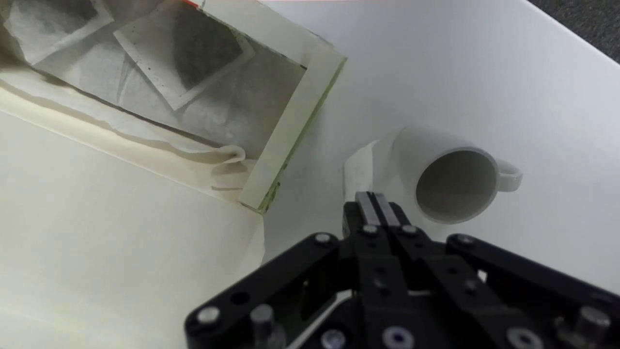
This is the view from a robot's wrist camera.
depth check: the spot at <276, 153> vs the spot at <569, 322>, which is farther
The spot at <276, 153>
Give me the direct distance from the spot at <402, 214> to the spot at <26, 55>.
11.6 in
Is the spot at <111, 277> in excess of 7 in from the lens? Write 1 for yes and 0 for no.
1
Could you figure out which of the spot at <402, 214> and the spot at <26, 55> is farther away?
The spot at <26, 55>
I'm wondering how far the spot at <144, 243> is from the spot at <569, 322>.
9.6 in
